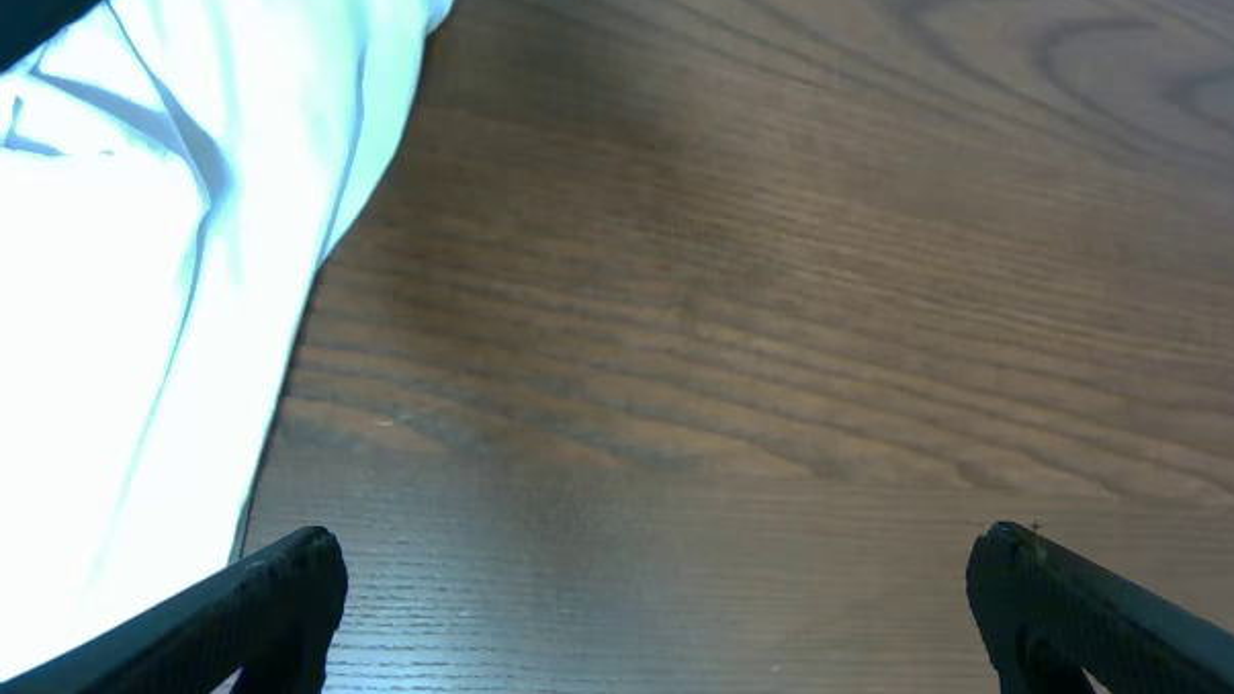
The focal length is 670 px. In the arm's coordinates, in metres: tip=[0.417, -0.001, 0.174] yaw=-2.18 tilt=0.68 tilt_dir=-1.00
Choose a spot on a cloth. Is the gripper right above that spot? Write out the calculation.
Cloth: at (207, 109)
Spot straight below the gripper: (523, 479)
Offset right in the picture: about -0.114 m
Offset up in the picture: about 0.124 m
Picture right, in the arm's axes = (cos(yaw), sin(yaw)) = (cos(-2.18), sin(-2.18)) = (-0.572, -0.820)
Picture up, in the arm's axes = (-sin(yaw), cos(yaw)) = (0.820, -0.572)
Move = offset right * picture right + offset up * picture up = -0.114 * (-0.572, -0.820) + 0.124 * (0.820, -0.572) = (0.167, 0.023) m
Goal = tip + move = (0.417, -0.001) + (0.167, 0.023) = (0.584, 0.022) m
Distance to move = sqrt(0.167^2 + 0.023^2) = 0.169 m
Lined up (within 0.02 m)? 0.169 >= 0.02, so no
